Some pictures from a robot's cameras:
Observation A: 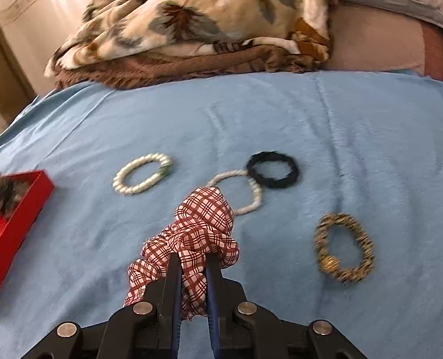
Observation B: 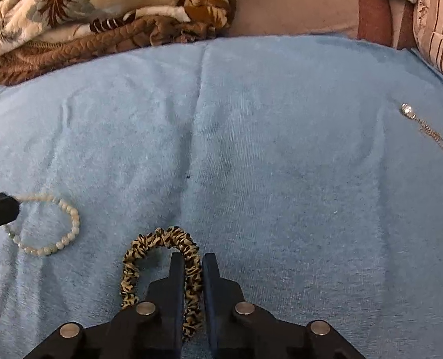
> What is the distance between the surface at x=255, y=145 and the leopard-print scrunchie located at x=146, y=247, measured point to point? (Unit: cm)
Roughly 11.6cm.
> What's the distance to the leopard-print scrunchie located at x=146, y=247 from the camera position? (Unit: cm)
12.7cm from the camera.
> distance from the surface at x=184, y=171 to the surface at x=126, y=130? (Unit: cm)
About 8.3cm.
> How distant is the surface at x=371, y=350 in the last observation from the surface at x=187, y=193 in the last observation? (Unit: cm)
It comes to 15.9cm.
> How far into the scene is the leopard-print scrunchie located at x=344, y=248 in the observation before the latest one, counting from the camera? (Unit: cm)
The depth is 18.4cm.
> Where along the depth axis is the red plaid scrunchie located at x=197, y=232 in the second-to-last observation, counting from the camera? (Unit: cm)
Roughly 12.1cm.
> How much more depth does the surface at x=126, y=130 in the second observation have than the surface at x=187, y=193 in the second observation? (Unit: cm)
By about 5.0cm.
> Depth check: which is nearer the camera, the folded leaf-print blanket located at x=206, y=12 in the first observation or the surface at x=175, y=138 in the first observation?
The surface at x=175, y=138 in the first observation is closest.
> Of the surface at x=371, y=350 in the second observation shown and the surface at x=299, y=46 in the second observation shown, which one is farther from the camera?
The surface at x=299, y=46 in the second observation shown lies farther out.
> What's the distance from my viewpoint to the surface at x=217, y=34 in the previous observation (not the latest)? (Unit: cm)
Looks like 43.3cm.
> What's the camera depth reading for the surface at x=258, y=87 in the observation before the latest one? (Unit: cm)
Estimated at 42.0cm.
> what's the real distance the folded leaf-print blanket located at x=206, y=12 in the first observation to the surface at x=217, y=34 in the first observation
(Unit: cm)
Close to 5.2cm.
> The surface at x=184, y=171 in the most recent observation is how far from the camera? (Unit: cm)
18.3cm from the camera.
